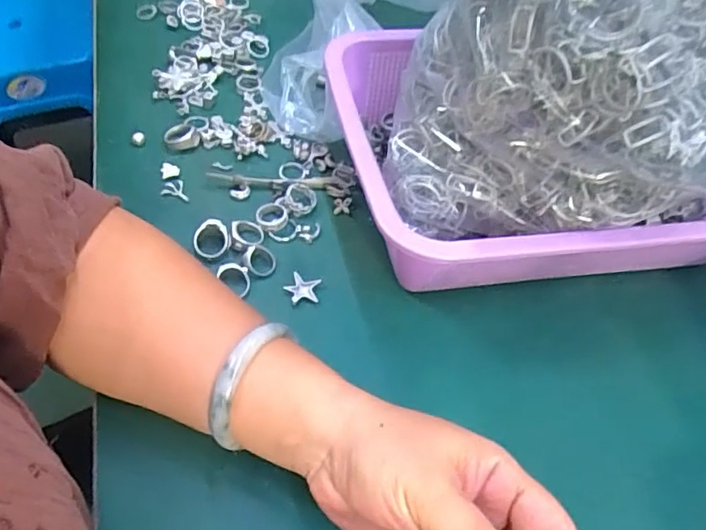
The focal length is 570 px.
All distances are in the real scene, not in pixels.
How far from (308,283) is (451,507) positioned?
0.194m

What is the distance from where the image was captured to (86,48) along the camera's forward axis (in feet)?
2.760

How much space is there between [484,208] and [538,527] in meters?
0.192

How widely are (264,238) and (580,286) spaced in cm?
22.6

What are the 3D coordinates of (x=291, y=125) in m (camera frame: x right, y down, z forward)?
(-0.052, -0.116, 0.471)

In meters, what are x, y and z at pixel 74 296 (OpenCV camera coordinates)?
(-0.139, 0.016, 0.269)

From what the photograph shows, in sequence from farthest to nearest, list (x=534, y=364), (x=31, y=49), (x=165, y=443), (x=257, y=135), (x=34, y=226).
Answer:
(x=31, y=49), (x=257, y=135), (x=534, y=364), (x=165, y=443), (x=34, y=226)

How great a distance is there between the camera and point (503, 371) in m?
0.370

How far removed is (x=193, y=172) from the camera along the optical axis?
42.7cm

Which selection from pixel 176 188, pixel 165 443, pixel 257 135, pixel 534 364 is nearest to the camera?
pixel 165 443

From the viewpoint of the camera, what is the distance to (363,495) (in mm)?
228

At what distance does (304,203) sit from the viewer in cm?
42.3

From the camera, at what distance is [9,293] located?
0.794 ft

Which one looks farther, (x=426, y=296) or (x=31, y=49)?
(x=31, y=49)

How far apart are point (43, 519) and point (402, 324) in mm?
240

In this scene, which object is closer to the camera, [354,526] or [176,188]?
[354,526]

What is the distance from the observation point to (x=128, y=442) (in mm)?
298

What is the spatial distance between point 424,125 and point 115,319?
0.218 metres

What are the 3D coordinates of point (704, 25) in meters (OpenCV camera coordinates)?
(0.167, -0.114, 0.293)

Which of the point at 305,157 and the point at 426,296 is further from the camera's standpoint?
the point at 305,157

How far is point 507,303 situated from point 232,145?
0.791 ft

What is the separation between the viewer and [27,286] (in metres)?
0.245

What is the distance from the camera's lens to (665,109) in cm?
27.2
